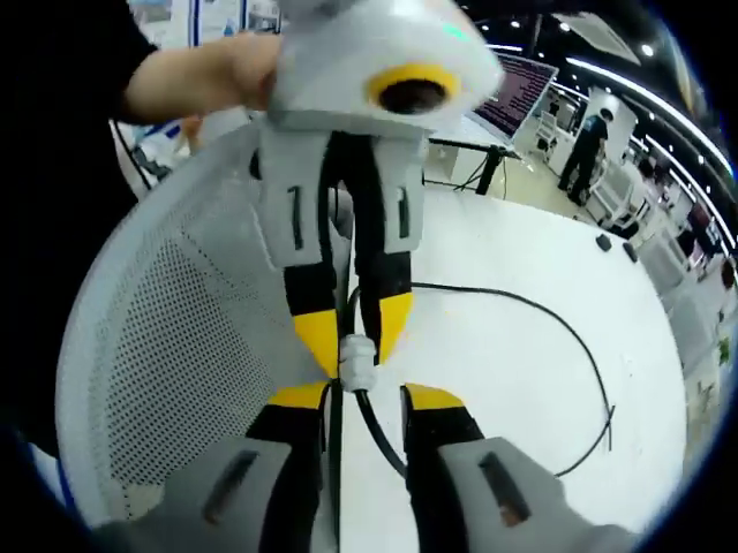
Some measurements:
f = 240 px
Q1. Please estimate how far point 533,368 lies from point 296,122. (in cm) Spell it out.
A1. Thirty-eight centimetres

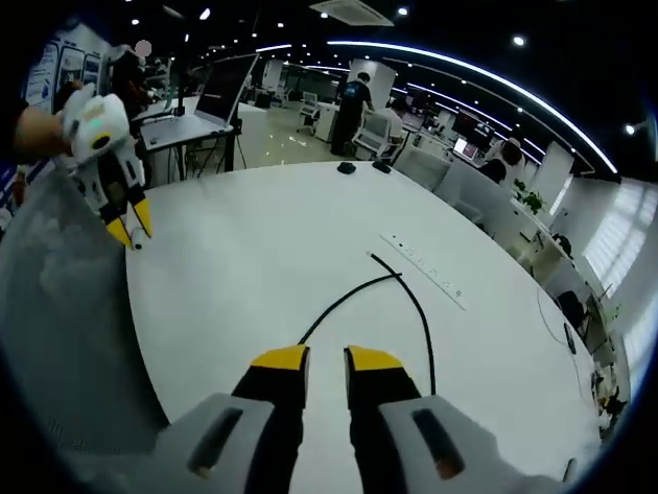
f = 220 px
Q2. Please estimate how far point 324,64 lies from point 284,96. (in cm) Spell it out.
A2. One hundred fifty-six centimetres

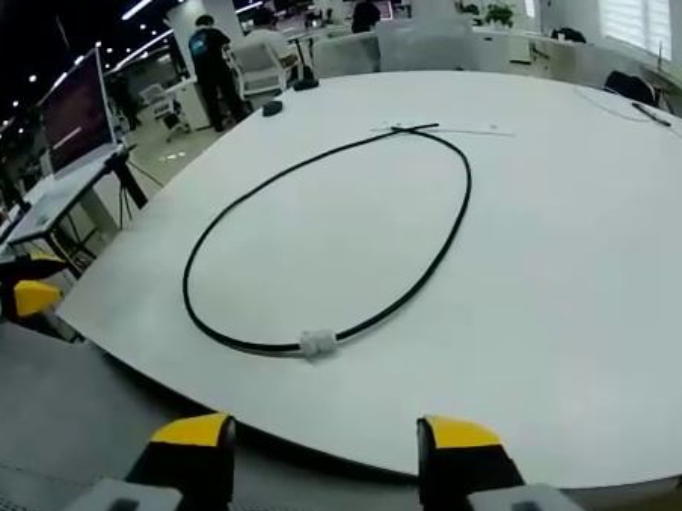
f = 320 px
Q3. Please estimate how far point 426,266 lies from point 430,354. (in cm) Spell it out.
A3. Ten centimetres

